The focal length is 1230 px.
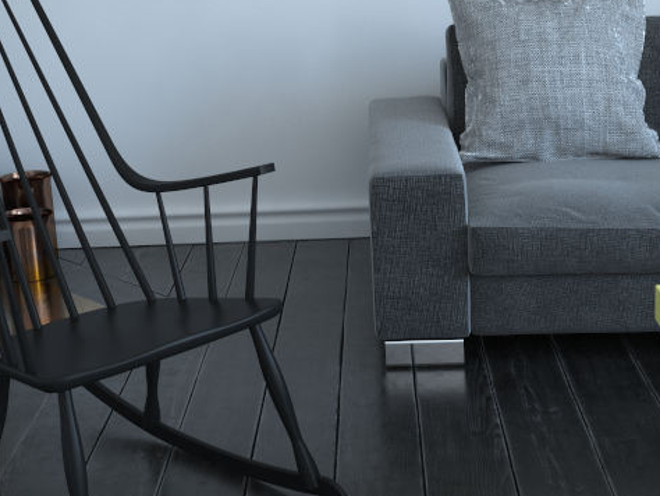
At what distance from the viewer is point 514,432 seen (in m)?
2.63

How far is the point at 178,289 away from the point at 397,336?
68 centimetres

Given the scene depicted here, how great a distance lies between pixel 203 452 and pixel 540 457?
2.23ft

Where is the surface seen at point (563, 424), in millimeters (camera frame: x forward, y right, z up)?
(2659, 489, -369)

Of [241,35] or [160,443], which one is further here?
[241,35]

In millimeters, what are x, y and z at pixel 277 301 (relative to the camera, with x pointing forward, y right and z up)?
(2285, -98, -99)

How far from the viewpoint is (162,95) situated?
397cm

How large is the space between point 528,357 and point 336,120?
1252mm

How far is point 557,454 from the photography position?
2525mm

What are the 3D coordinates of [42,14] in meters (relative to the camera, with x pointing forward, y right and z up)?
(2.56, -0.61, 0.50)

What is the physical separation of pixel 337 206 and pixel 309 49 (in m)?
0.52

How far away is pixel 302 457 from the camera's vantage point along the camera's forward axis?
7.64 ft

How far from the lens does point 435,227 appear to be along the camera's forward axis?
9.40 ft

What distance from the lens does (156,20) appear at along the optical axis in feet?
12.8

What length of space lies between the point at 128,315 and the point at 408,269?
77cm

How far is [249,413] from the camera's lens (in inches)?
109

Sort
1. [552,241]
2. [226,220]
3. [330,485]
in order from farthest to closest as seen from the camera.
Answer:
[226,220] > [552,241] > [330,485]

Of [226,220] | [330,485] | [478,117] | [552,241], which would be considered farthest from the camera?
[226,220]

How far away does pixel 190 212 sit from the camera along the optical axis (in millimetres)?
4054

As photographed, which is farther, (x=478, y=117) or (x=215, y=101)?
(x=215, y=101)

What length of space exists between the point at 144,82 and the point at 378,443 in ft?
5.89

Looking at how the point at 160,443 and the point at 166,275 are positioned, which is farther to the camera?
the point at 166,275

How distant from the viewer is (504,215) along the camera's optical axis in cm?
288
